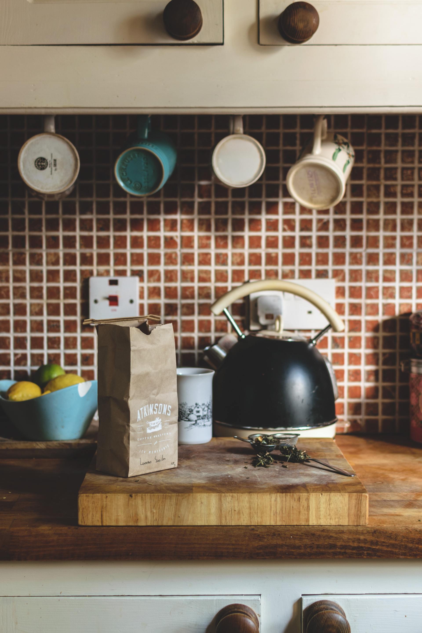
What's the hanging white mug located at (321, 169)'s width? That'd be about 8.3cm.
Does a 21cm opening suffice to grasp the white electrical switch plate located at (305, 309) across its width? Yes
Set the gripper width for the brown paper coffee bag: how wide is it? Approximately 10.2cm.
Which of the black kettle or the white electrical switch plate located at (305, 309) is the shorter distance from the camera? Going with the black kettle.
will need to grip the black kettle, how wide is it Looks like 22.8cm.
